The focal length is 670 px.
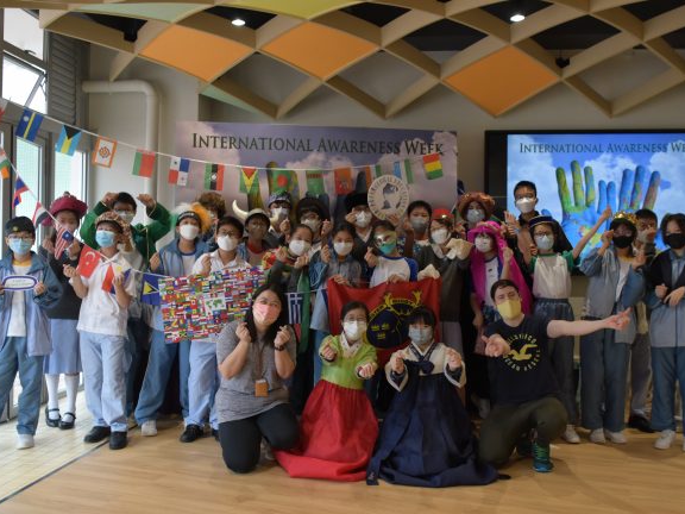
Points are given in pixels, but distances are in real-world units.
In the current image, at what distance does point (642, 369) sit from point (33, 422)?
13.6 ft

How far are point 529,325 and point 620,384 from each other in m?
0.96

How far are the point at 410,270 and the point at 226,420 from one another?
59.0 inches

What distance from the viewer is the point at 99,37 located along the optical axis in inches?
209

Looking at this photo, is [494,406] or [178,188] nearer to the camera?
[494,406]

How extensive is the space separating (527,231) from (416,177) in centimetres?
139

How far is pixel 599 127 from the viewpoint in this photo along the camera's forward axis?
6230mm

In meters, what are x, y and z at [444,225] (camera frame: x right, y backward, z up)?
(0.68, -4.48, 0.21)

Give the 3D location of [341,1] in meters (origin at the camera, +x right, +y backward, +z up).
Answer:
(0.00, -4.51, 1.72)

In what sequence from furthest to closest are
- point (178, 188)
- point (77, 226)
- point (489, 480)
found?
point (178, 188), point (77, 226), point (489, 480)

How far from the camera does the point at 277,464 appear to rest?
3920 millimetres

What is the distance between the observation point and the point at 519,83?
5.94 metres

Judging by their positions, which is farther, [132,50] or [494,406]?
[132,50]

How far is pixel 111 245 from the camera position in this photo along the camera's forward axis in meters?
4.36

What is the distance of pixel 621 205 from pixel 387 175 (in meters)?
2.33

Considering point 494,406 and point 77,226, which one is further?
point 77,226

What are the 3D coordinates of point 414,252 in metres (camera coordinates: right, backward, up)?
(0.50, -4.64, 0.03)

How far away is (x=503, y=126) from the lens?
6.38 m

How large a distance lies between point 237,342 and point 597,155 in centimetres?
398

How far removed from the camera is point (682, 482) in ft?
11.9

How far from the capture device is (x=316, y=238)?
4732mm

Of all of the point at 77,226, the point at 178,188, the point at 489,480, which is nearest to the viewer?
the point at 489,480

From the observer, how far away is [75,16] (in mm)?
5193
